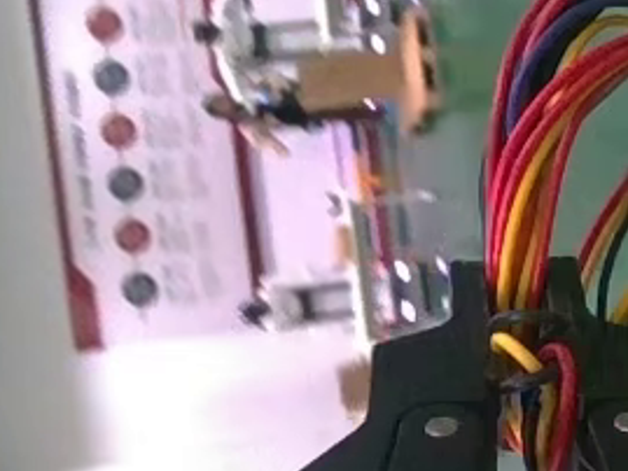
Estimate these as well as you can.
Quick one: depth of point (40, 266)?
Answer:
Depth: 8.02 m.
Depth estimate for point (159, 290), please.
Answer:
8.48 m, roughly.
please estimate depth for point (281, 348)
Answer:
Maybe 8.42 m.
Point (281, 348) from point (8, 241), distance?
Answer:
Straight line: 2.24 m.
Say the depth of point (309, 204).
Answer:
8.59 m.
